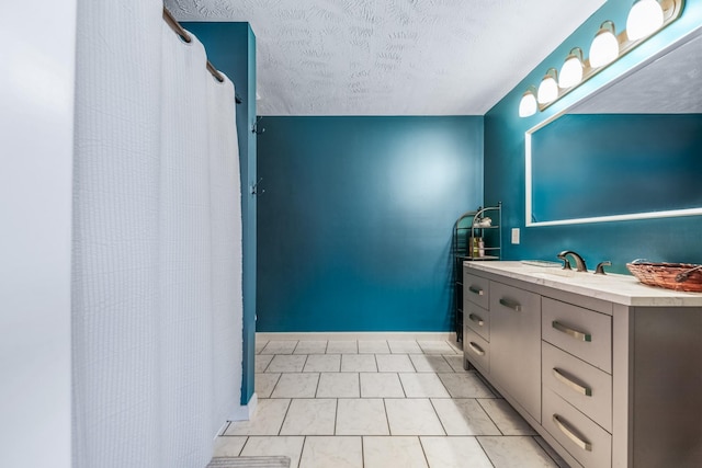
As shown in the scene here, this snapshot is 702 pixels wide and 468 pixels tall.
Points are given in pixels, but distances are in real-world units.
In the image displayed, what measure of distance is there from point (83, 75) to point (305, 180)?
7.67ft

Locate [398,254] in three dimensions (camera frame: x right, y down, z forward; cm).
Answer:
(48, 21, 306)

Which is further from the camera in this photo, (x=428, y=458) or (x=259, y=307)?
(x=259, y=307)

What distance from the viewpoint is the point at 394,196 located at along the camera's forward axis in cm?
307

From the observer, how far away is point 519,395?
1.59m

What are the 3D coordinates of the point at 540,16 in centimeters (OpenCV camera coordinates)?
(106, -121, 170)

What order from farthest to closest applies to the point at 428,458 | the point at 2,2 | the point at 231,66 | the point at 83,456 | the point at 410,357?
the point at 410,357 → the point at 231,66 → the point at 428,458 → the point at 83,456 → the point at 2,2

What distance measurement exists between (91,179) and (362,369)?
2.13 metres

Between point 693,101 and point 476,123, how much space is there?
1.99 meters

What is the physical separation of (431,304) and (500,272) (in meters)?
1.35

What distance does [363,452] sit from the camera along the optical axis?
1.46 meters

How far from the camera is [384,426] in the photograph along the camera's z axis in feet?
5.41

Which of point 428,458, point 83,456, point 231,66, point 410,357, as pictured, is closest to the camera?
point 83,456

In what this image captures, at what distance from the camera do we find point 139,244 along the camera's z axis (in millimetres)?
872

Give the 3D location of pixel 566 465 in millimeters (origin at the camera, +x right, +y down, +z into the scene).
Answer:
(979, 1051, 1383)

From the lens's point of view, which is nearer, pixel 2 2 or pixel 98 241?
pixel 2 2

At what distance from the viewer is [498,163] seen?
2.77 m

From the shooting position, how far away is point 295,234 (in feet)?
10.1

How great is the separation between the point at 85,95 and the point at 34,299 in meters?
0.63

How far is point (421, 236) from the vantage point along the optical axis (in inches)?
120

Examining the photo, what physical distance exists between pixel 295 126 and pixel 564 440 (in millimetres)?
3009

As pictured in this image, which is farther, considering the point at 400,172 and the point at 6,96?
the point at 400,172

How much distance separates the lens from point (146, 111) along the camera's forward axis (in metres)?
0.92
